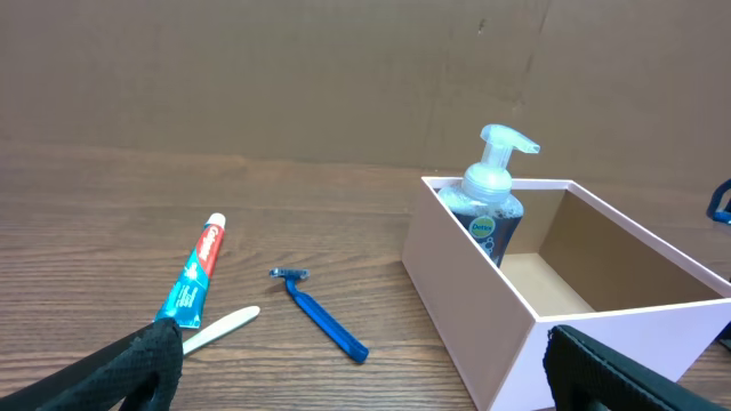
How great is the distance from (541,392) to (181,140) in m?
0.560

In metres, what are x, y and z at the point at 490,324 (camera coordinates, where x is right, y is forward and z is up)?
(0.086, 0.258, -0.082)

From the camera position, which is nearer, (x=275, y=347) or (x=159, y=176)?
(x=275, y=347)

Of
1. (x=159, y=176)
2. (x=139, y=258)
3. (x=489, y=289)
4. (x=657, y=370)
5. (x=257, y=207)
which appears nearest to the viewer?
(x=489, y=289)

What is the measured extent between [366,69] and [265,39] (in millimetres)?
147

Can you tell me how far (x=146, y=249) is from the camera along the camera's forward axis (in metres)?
0.366

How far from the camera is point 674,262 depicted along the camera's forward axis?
1.021ft

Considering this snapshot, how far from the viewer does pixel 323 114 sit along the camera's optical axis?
579 mm

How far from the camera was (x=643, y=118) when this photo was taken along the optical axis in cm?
67.1

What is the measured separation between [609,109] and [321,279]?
0.604 metres

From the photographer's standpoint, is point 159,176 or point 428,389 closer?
point 428,389

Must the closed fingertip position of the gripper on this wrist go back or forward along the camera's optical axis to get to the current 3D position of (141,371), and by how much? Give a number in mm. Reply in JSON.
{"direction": "back", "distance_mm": 17}

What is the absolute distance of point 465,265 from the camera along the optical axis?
289 millimetres

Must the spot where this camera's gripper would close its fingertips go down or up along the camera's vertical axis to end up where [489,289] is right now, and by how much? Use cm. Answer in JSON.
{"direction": "down", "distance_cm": 2.4}

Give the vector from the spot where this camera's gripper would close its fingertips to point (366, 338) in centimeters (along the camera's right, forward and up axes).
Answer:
(0.0, 21.5, -7.6)

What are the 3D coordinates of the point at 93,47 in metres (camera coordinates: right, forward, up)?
(-0.362, 0.483, 0.210)

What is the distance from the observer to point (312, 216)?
0.464 meters

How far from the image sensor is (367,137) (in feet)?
2.000

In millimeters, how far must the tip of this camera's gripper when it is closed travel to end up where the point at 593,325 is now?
192

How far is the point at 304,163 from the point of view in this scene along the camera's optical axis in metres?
0.598

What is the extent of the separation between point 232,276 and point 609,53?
0.657 metres

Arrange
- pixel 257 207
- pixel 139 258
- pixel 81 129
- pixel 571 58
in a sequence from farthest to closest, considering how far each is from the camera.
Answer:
1. pixel 571 58
2. pixel 81 129
3. pixel 257 207
4. pixel 139 258

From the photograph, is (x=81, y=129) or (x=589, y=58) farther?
(x=589, y=58)

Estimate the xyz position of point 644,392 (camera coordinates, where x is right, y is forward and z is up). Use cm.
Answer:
(4.8, 6.3, -3.2)

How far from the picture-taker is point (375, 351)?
0.299 m

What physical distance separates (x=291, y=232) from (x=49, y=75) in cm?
40.2

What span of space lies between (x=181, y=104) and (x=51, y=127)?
0.607 feet
